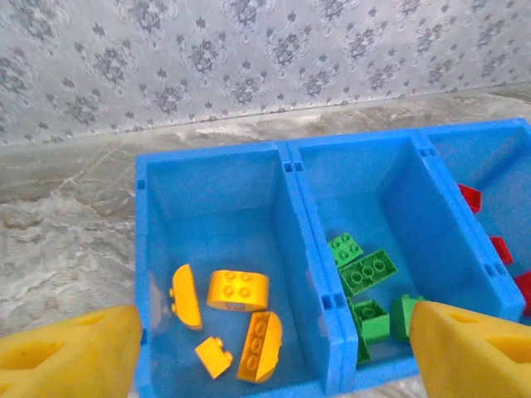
**From this vantage point, how far off is the orange-yellow lego at x=235, y=290 (inches)?**
12.9 in

**What's the biggest dimension of the orange-yellow lego at x=235, y=290 (inches)?**
2.4 in

